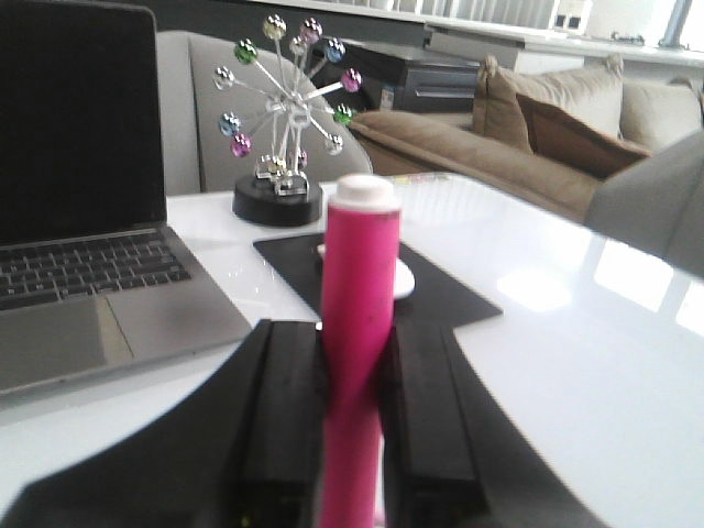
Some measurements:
How far from the camera would you say the laptop located at (77, 276) is? Tell me briefly. The camera is 43.6 centimeters from the laptop located at (77, 276).
Please tell me the depth of pixel (426, 102) as seen from the camera. Tell me briefly. Approximately 188.8 centimeters.
Estimate the camera's range to the magenta marker located at (358, 265). Tell me briefly. It's roughly 9.9 centimeters from the lens.
Pixel (105, 151) or pixel (341, 310), farther from camera? Tell me briefly. Pixel (105, 151) sits farther back.
